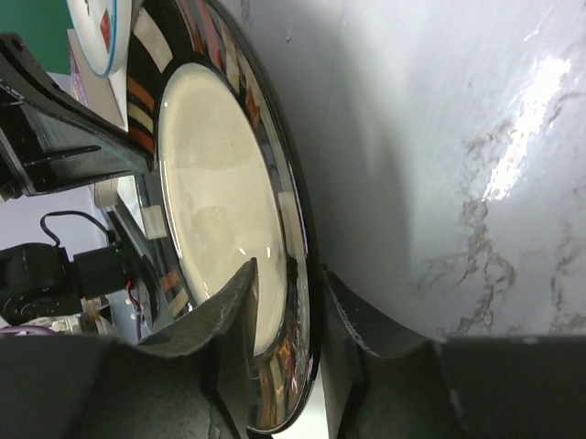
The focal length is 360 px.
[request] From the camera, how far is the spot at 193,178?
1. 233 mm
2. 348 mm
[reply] 1.
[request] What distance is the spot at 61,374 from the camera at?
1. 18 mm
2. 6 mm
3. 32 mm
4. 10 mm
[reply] 3.
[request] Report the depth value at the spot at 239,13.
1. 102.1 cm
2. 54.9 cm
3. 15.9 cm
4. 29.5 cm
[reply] 3.
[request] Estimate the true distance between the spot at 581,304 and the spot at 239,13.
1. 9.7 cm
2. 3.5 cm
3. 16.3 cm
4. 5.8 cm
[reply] 3.
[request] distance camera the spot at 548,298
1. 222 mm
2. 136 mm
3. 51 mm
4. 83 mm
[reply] 4.
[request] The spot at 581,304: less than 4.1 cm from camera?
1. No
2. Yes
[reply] 1.
